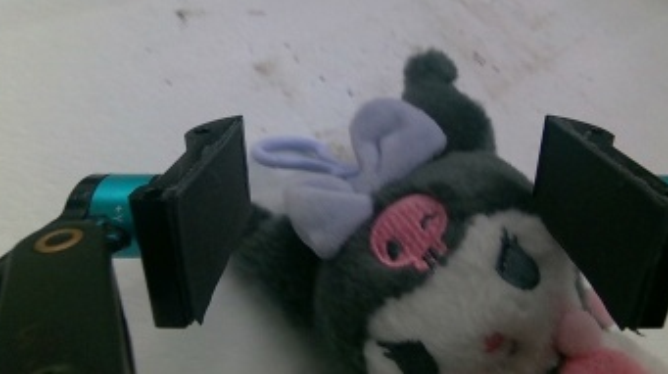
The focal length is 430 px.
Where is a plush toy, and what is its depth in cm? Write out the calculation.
Position in the image: (408, 261)
Edges: (323, 345), (532, 207)
Size in pixels = √((532 − 323)² + (345 − 207)²) = 250 px
Physical size ≈ 5.8 cm
Distance = focal length × physical size ÷ size in pixels = 430 × 5.8 ÷ 250 = 10.0 cm
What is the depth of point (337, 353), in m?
0.10
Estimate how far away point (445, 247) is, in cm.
9.5
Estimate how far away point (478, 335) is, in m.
0.10
